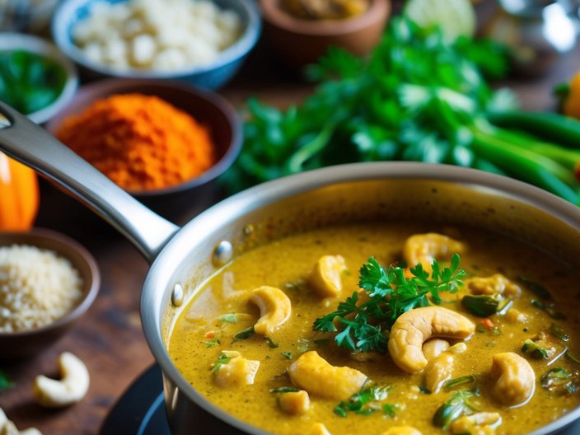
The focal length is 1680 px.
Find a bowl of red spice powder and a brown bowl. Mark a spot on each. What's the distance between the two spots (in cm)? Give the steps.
Bowl of red spice powder: at (153, 140), depth ≈ 84.1 cm
Brown bowl: at (194, 107), depth ≈ 89.2 cm
Difference across the image ≈ 2.8 cm
Depth difference = 89.2 - 84.1 = 5.1 cm
Straight-line distance = √(difference across the image² + depth difference²) = √(2.8² + 5.1²) = 5.8 cm
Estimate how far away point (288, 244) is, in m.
0.726
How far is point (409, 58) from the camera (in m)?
0.883
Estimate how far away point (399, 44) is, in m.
0.890
